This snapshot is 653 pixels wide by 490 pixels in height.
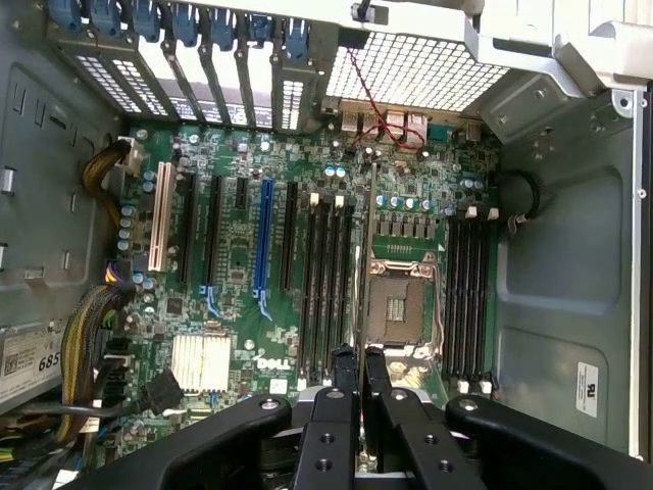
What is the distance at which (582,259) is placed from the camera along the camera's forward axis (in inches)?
10.22

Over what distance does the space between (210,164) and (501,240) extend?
26.1 cm

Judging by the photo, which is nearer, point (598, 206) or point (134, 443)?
point (598, 206)

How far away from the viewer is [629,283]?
215 millimetres

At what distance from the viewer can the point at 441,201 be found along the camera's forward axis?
0.36 metres

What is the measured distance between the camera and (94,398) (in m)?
0.27

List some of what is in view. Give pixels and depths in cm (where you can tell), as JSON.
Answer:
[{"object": "green motherboard", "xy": [245, 305], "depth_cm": 33.0}, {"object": "processor socket", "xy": [395, 305], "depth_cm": 34.3}, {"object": "ram", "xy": [366, 255]}]

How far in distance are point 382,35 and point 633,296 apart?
19.1 centimetres

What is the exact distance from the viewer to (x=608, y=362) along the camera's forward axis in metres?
0.23

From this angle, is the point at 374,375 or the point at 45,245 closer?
the point at 374,375

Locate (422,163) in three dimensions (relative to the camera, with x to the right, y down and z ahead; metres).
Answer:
(0.086, -0.076, 0.356)

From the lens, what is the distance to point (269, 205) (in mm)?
329

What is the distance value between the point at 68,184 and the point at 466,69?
0.26 meters

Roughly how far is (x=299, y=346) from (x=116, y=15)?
25.3 cm

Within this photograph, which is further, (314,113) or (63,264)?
(314,113)

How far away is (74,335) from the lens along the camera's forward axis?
23.3 centimetres

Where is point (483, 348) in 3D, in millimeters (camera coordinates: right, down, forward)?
(137, 86, 348)

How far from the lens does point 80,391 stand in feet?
0.78
